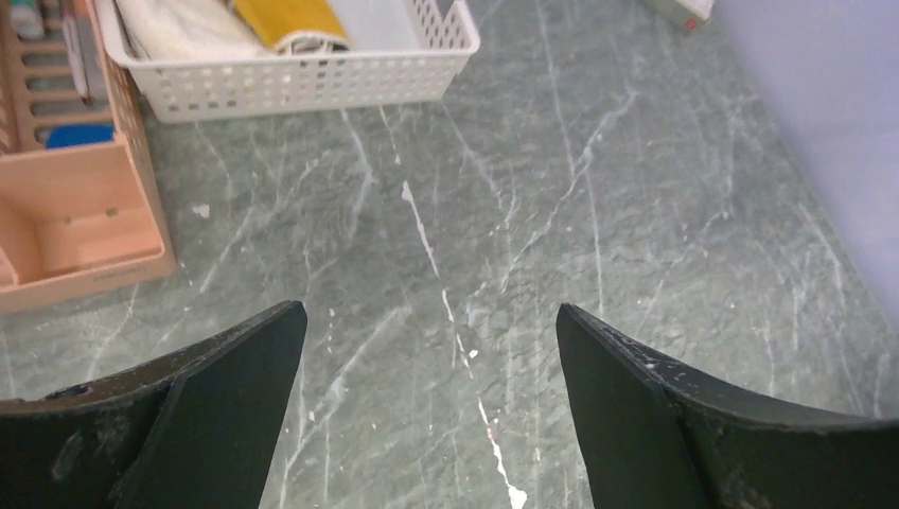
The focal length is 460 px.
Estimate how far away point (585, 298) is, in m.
0.47
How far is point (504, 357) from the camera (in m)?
0.42
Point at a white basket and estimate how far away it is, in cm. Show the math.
Position in the image: (269, 85)
Endpoints: (116, 61), (466, 61)
Apparent span = 466 − 116 = 350 px
True span ≈ 27.9 cm
Depth = focal length × true span ÷ apparent span = 460 × 27.9 ÷ 350 = 36.7 cm
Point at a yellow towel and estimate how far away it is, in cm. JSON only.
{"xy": [298, 27], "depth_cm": 39.7}
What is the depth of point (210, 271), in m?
0.36
